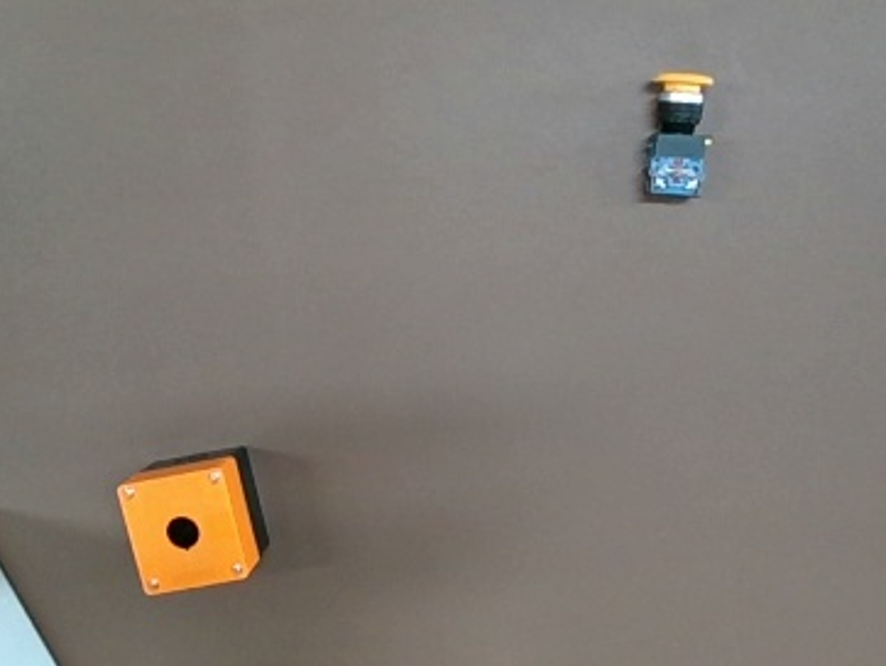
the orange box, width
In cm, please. approx. 8.5 centimetres
